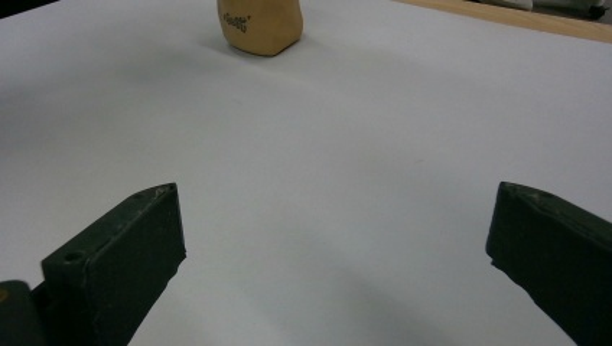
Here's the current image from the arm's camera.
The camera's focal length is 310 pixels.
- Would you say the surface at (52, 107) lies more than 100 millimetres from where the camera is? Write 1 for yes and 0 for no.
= 1
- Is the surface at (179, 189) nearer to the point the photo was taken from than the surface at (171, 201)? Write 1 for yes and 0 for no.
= 0
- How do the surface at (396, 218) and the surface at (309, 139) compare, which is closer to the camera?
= surface at (396, 218)
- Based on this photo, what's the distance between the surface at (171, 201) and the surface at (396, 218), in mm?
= 125
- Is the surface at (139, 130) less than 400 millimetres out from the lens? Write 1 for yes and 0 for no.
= 1
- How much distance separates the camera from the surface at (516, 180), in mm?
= 182
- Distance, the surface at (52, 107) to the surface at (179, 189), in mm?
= 182
